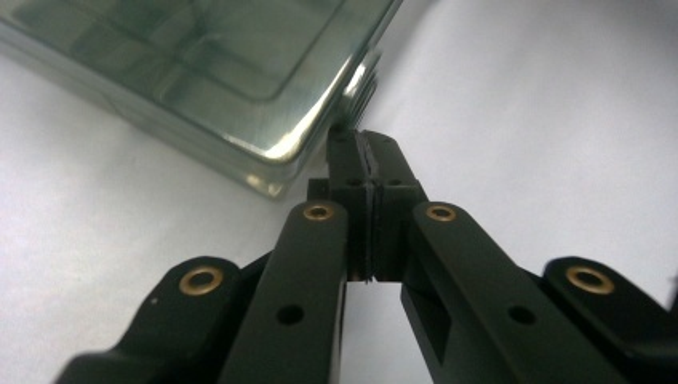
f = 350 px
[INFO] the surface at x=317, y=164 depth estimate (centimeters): 13.3
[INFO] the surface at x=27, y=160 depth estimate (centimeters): 11.9
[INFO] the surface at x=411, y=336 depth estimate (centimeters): 12.3
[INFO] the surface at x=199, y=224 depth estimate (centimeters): 12.2
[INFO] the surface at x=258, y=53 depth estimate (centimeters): 14.0
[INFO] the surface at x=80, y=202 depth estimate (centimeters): 11.8
